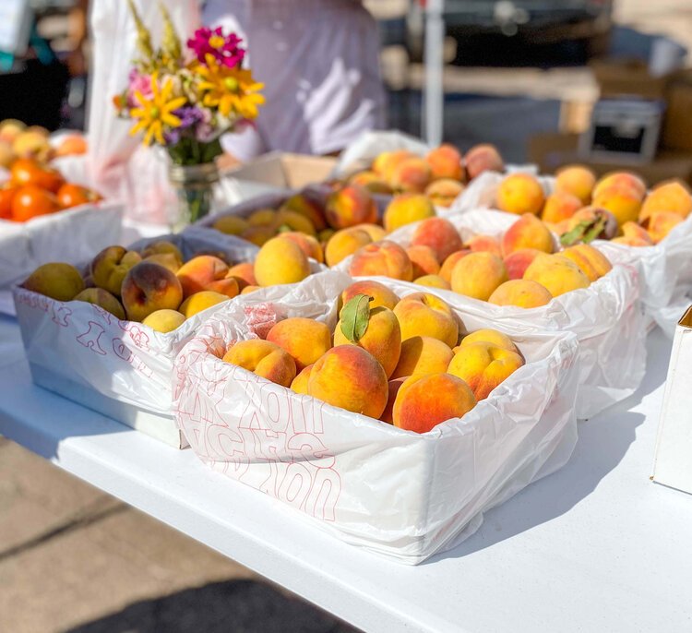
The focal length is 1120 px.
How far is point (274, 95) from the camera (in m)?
2.03
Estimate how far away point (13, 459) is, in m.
1.89
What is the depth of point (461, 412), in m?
0.90
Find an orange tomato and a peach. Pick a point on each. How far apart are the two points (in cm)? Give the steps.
Orange tomato: pixel (35, 174), depth ≈ 152.6 cm
Peach: pixel (431, 401), depth ≈ 89.9 cm
Gap in the image plane ≈ 55.9 cm
Depth gap = 152.6 − 89.9 = 62.7 cm
Total distance = √(gap in the image plane² + depth gap²) = √(55.9² + 62.7²) = 84.0 cm
